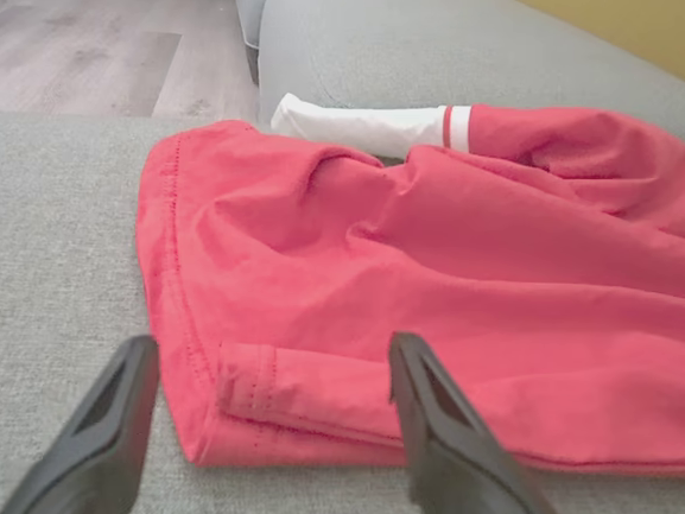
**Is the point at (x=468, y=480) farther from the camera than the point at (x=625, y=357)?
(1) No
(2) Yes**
1

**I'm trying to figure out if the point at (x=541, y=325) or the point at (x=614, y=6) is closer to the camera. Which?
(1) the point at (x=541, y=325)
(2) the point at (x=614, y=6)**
1

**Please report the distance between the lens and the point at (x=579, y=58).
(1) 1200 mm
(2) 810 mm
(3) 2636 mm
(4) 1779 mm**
2

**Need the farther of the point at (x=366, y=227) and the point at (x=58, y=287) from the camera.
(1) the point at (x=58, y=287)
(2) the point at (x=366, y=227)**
2

